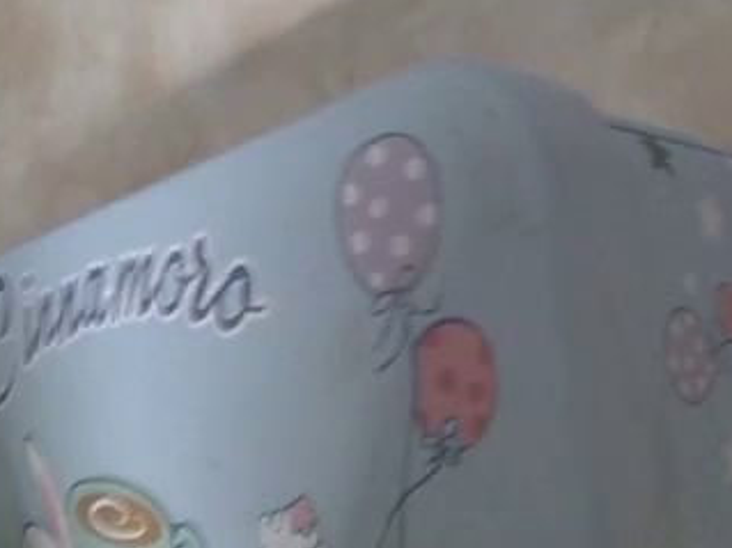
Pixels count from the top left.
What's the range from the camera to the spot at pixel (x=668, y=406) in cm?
9.3 cm
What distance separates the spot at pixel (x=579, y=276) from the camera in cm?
8.3 cm
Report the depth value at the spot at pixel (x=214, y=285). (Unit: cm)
11.8 cm
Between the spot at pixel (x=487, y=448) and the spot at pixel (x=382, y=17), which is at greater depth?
the spot at pixel (x=382, y=17)
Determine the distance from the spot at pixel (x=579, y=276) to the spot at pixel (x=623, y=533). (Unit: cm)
2.4 cm
